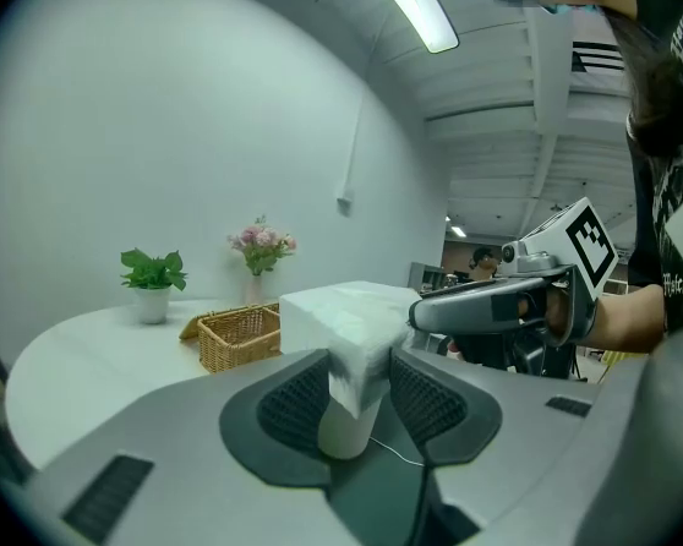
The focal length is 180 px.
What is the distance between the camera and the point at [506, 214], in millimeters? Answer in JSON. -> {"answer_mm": 3019}
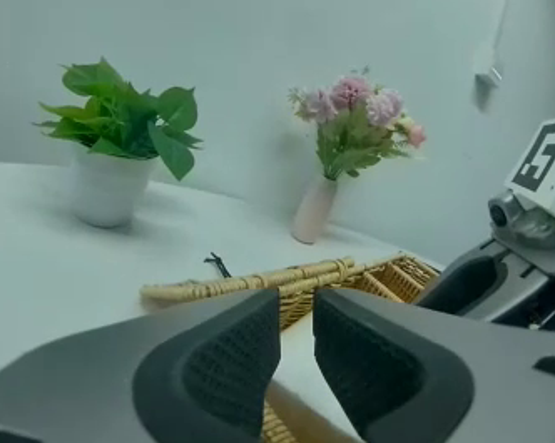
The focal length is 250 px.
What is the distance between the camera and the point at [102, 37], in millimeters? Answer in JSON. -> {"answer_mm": 329}
